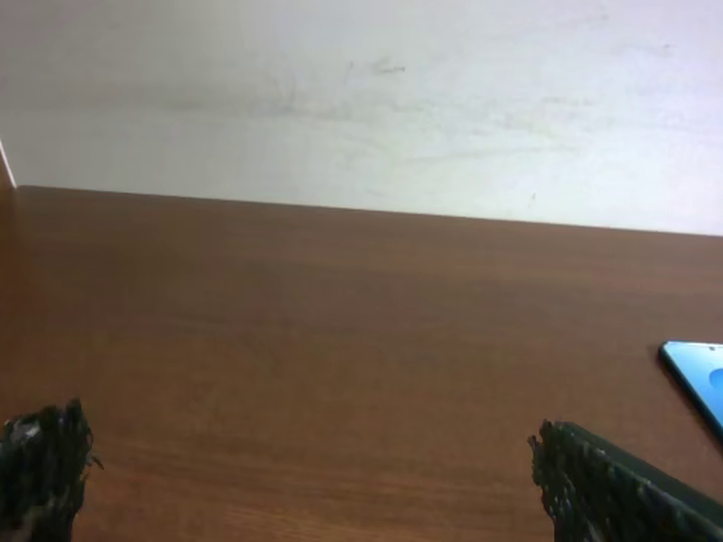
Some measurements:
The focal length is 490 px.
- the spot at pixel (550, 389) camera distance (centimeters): 36.0
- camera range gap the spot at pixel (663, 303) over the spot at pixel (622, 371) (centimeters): 8.5
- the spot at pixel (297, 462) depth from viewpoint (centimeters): 29.0
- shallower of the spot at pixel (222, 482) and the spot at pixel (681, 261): spot at pixel (222, 482)
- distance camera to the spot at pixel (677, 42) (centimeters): 51.1
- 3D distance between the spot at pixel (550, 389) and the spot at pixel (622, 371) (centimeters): 6.5
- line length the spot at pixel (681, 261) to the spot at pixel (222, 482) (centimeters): 51.4
